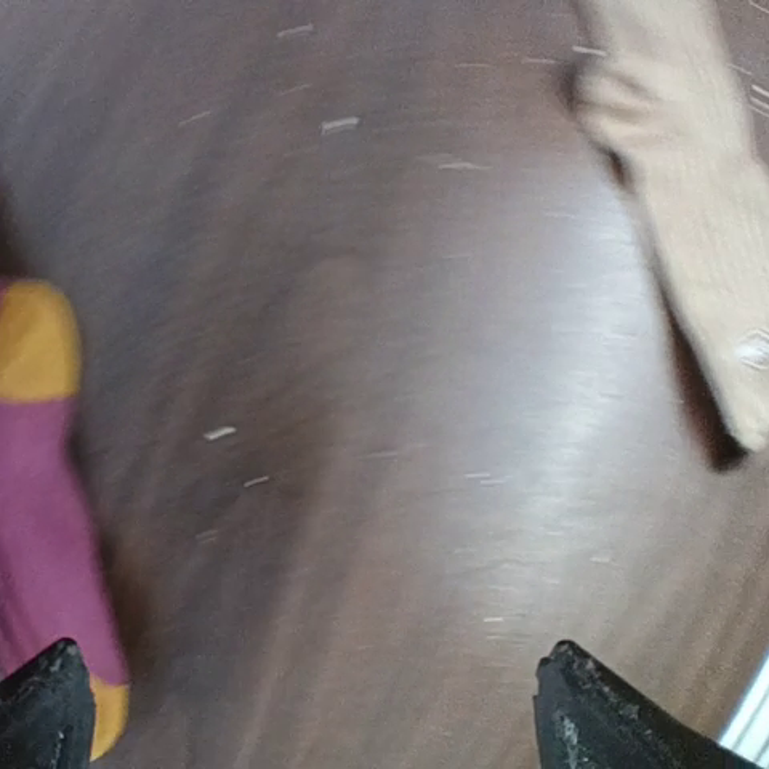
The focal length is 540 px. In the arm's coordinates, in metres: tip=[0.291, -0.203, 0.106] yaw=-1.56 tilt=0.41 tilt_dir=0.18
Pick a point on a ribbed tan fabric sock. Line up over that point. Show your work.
Ribbed tan fabric sock: at (659, 100)
Spot straight below the gripper: (334, 540)
Offset right in the image ≈ 0.143 m
Offset up in the image ≈ 0.180 m
Image right, in the arm's axes = (cos(yaw), sin(yaw)) = (cos(-1.56), sin(-1.56)) = (0.011, -1.000)
Image up, in the arm's axes = (-sin(yaw), cos(yaw)) = (1.000, 0.011)
Move = offset right · image right + offset up · image up = 0.143 · (0.011, -1.000) + 0.180 · (1.000, 0.011) = (0.182, -0.141) m
Goal = tip + move = (0.291, -0.203) + (0.182, -0.141) = (0.473, -0.344) m
Length of the move = √(0.182² + (-0.141)²) = 0.230 m
Lined up to begin with (within 0.02 m)? 0.230 ≥ 0.02, so no
